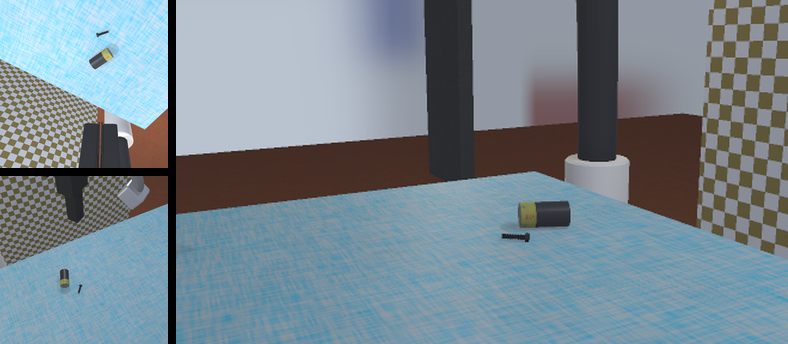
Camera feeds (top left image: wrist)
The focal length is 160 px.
forward reach from fingertips to the bolt near (101, 33) - 0.271 meters
fingertip advance needed to reach the battery near (101, 58) - 0.249 meters
